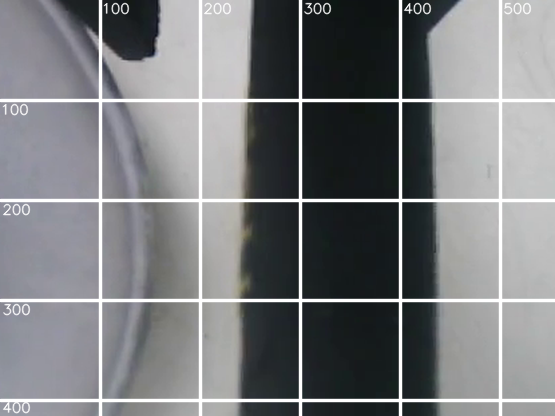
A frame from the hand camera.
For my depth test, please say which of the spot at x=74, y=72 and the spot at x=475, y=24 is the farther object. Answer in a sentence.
Comparing how far the spot at x=74, y=72 and the spot at x=475, y=24 are from the camera, the farther is the spot at x=475, y=24.
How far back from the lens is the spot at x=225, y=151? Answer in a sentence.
The depth of the spot at x=225, y=151 is 6.8 inches.
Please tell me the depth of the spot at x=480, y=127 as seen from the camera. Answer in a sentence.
The distance between the camera and the spot at x=480, y=127 comes out to 7.7 inches.
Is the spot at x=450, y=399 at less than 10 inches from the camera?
yes
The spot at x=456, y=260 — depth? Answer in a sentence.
The spot at x=456, y=260 lies at roughly 8.0 inches from the camera.
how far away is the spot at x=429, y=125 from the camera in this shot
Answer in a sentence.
The depth of the spot at x=429, y=125 is 7.5 inches.
